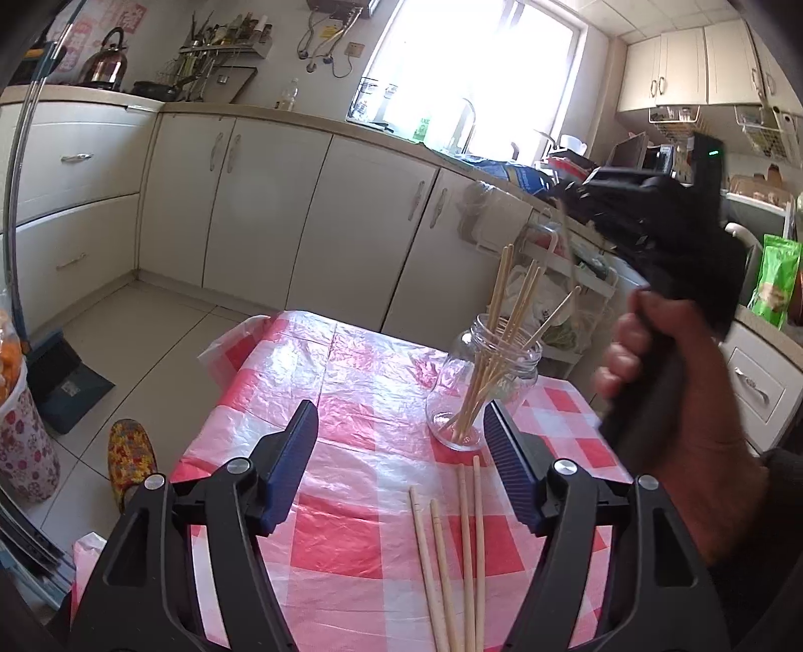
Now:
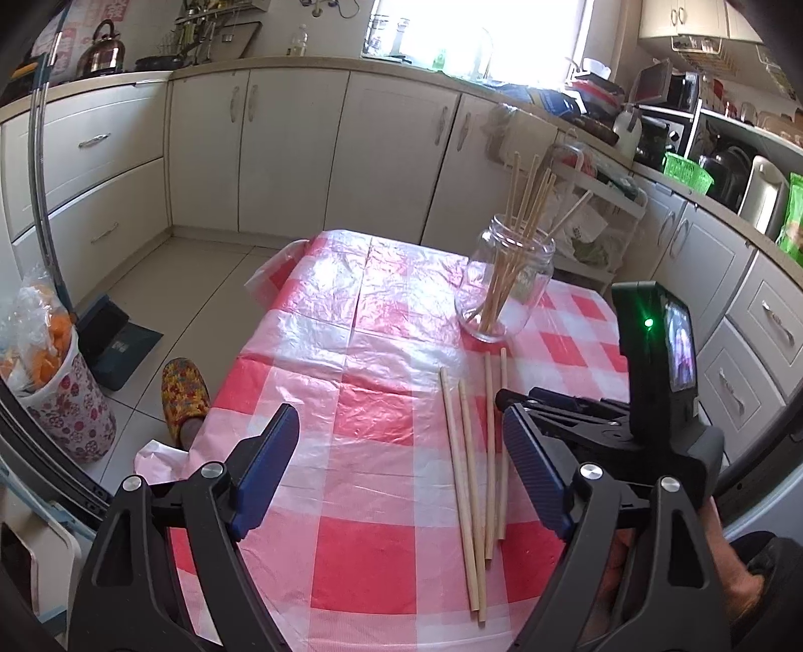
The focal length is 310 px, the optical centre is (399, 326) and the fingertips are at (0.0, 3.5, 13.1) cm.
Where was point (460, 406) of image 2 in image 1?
[432, 530]
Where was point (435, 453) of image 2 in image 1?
[407, 585]
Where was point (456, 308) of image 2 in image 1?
[427, 412]
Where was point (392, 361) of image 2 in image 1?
[356, 479]
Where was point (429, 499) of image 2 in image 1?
[403, 633]
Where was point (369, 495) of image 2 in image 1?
[336, 634]
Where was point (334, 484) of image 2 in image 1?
[295, 621]
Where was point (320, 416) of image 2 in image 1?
[276, 544]
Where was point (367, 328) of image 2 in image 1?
[327, 437]
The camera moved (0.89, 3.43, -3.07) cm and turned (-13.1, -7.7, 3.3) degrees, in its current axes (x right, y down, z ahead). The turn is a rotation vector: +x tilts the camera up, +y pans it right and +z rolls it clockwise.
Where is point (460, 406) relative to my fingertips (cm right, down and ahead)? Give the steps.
In image 1: (432, 530)
Lens distortion: too large to triangulate
Depth by eye ~ 24.1 cm
Right of the camera ~ 4.9 cm
Down from the camera ~ 6.5 cm
Offset = (right, down, depth) - fingertips = (4.9, 6.5, 24.1) - (0.0, 3.5, 13.1) = (4.9, 3.0, 11.0) cm
Between the fingers? no
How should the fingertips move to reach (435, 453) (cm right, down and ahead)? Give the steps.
In image 1: (407, 585)
Lens distortion: too large to triangulate
Depth by eye ~ 20.1 cm
Right of the camera ~ 2.6 cm
Down from the camera ~ 8.8 cm
Offset = (right, down, depth) - fingertips = (2.6, 8.8, 20.1) - (0.0, 3.5, 13.1) = (2.6, 5.3, 7.0) cm
Between the fingers? no
